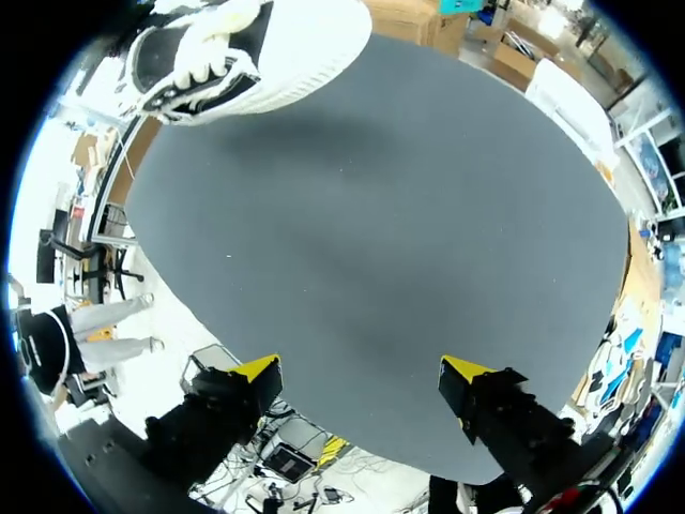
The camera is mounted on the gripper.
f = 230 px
<question>Measure pixel (x=508, y=297) to pixel (x=192, y=223), straight line. (Unit: cm) Leave out the unit.</question>
<answer>51.9</answer>
<question>Which is farther away in this picture, pixel (x=508, y=297) or pixel (x=213, y=144)?</question>
<answer>pixel (x=213, y=144)</answer>
<question>What's the distance from my viewpoint to pixel (x=192, y=223)? (Unit: cm) Leave out the unit.</question>
<answer>31.5</answer>
